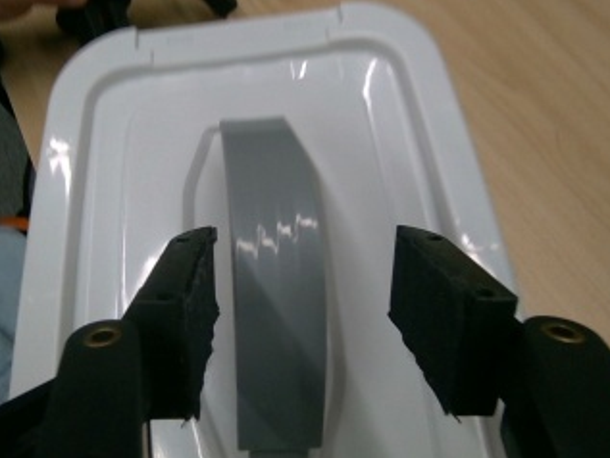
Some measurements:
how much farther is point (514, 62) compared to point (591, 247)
around 5.1 centimeters
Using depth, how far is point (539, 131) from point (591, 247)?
around 8.9 centimeters
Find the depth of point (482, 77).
around 33.4 centimeters
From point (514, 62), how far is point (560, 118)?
around 5.7 centimeters
